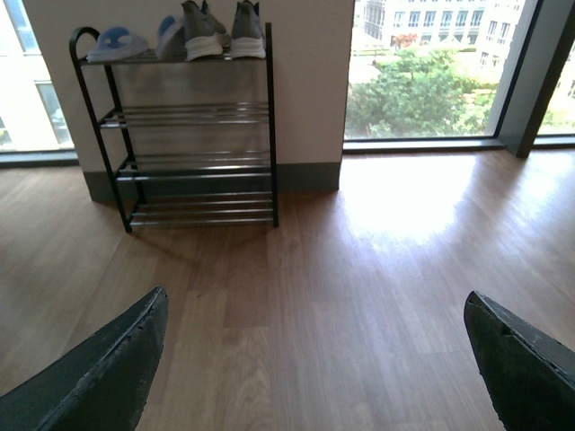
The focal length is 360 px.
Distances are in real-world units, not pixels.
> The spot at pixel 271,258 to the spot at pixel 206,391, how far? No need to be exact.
16 inches
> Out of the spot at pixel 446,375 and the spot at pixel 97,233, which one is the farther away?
the spot at pixel 97,233
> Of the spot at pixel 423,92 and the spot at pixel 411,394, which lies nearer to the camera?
the spot at pixel 411,394
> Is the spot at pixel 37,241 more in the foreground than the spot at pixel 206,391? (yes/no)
no
